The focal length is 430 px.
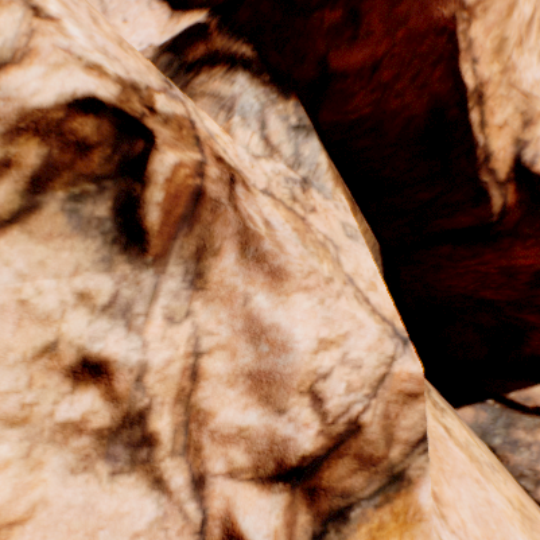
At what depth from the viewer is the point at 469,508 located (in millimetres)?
5398

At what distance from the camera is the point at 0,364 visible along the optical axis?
383cm

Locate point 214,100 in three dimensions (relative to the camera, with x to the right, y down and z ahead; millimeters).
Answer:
(-762, -2193, 6060)

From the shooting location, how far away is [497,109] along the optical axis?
6.47m

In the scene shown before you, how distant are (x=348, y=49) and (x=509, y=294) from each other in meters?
4.61

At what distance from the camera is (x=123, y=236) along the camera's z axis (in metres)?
4.26

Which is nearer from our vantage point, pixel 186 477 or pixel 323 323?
pixel 186 477

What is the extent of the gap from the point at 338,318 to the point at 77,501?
338 centimetres

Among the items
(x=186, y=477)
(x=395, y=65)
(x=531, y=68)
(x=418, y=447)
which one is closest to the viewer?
(x=186, y=477)

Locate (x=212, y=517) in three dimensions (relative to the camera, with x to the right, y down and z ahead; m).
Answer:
(-0.62, 2.64, 4.22)

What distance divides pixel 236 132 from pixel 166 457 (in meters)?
4.11

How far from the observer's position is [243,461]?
4.37 m

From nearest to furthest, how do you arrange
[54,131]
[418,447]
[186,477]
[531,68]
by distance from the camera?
[54,131], [186,477], [418,447], [531,68]

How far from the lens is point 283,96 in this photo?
6084 millimetres

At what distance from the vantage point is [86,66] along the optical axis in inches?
165

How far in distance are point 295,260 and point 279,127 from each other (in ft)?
6.81

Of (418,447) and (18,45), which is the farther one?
(418,447)

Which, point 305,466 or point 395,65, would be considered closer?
point 305,466

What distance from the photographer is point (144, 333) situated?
14.1 ft

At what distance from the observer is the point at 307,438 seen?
181 inches

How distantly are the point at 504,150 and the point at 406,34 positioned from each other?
2120mm

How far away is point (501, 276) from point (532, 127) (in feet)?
7.18

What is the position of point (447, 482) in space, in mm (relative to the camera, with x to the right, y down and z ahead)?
(2367, 2862, 5611)
